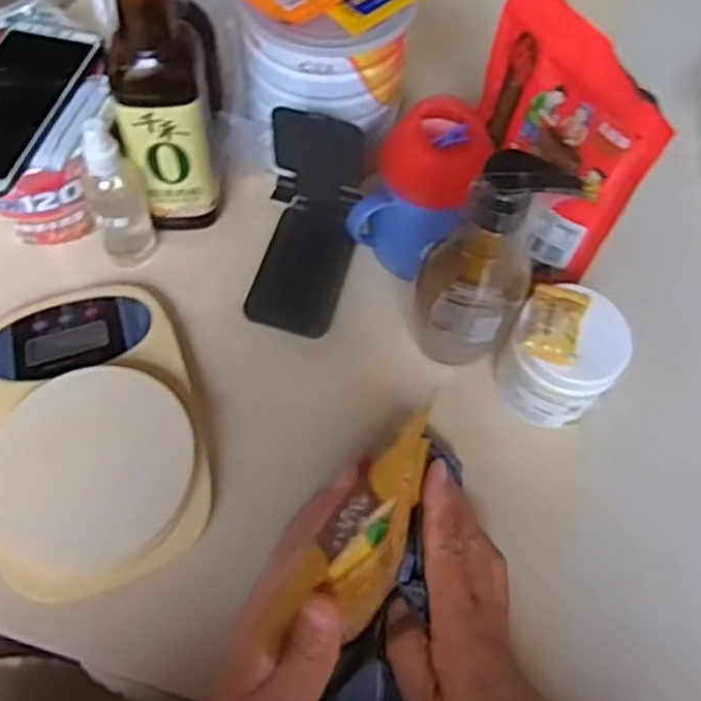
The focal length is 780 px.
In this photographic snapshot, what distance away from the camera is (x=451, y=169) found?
49.8 cm

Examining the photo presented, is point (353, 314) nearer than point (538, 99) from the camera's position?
No

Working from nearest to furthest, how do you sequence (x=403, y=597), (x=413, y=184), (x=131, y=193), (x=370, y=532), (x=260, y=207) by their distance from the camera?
(x=370, y=532) < (x=403, y=597) < (x=413, y=184) < (x=131, y=193) < (x=260, y=207)

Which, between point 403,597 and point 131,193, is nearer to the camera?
point 403,597

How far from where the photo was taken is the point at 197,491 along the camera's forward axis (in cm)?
51.1

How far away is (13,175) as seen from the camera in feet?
1.609

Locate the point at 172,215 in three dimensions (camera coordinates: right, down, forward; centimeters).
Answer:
(-13.8, -10.6, 58.9)

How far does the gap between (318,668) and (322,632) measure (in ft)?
0.056

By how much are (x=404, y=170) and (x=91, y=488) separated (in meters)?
0.278

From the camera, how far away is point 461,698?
41.2cm

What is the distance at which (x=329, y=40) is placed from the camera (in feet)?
1.650

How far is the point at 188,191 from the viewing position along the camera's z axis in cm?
56.9

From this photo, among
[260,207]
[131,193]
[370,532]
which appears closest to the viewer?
[370,532]

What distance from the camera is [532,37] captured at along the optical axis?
47.1 cm

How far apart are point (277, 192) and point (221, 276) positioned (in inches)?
3.16

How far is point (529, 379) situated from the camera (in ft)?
1.660

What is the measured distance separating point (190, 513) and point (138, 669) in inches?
7.15

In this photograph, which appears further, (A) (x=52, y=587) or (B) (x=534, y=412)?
(B) (x=534, y=412)

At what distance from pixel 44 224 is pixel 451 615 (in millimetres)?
395

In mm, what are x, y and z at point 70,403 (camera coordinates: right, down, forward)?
(-172, 30, 487)

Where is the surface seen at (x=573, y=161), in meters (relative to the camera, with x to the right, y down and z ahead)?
(0.143, -0.122, 0.486)

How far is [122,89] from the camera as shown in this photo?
0.484 meters

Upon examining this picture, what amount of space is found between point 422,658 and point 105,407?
0.233 meters
